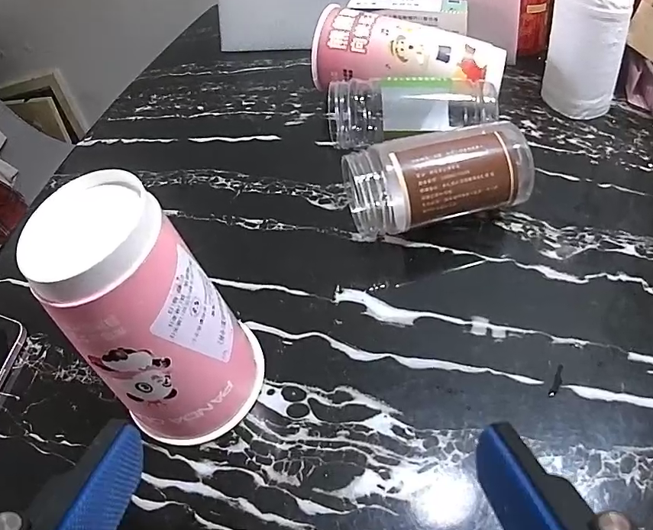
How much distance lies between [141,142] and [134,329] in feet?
1.057

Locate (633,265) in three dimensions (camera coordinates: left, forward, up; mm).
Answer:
(-215, 277, 3)

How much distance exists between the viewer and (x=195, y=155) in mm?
404

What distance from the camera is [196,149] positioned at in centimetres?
41.0

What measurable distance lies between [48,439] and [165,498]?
9.6 cm

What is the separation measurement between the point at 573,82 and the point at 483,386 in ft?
0.973

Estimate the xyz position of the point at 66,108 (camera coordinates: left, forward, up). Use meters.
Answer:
(0.611, 0.951, 0.382)

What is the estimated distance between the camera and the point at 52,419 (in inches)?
10.08

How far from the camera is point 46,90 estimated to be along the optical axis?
0.914 m

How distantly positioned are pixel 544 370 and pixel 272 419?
157 millimetres

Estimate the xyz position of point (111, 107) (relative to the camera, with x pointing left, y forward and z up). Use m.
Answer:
(0.255, 0.500, 0.193)

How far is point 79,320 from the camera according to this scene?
158 millimetres

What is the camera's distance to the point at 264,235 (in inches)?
13.01

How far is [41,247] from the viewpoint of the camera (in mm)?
157

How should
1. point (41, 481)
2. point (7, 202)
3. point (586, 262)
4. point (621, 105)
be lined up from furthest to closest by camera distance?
point (7, 202)
point (621, 105)
point (586, 262)
point (41, 481)

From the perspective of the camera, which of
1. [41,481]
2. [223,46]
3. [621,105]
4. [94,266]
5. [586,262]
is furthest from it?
[223,46]

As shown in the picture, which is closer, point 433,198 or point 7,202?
point 433,198

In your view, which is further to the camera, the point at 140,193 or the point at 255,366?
the point at 255,366

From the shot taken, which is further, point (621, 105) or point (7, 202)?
point (7, 202)

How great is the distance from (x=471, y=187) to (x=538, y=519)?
230 millimetres

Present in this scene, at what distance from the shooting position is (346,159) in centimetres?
29.0

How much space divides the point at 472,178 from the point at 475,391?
127 millimetres

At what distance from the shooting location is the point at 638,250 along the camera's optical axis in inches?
11.19
